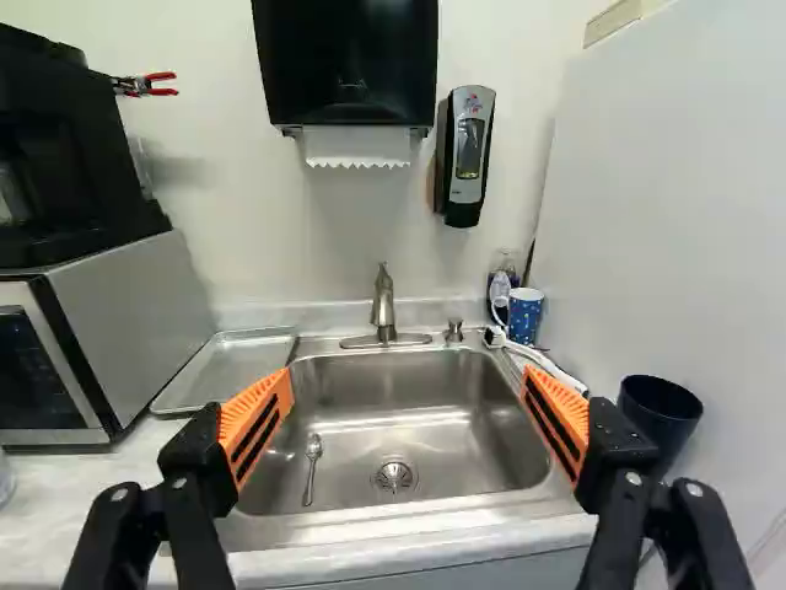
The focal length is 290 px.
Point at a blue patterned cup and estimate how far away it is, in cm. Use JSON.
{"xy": [525, 318], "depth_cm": 76.2}
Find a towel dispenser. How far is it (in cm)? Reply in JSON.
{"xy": [346, 62], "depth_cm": 47.1}
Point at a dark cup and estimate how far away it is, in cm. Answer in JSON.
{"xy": [661, 418], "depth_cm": 34.7}
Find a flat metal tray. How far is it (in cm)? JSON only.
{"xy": [226, 370], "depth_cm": 71.2}
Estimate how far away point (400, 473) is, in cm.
69.9
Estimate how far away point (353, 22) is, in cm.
45.2
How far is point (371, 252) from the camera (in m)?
0.84
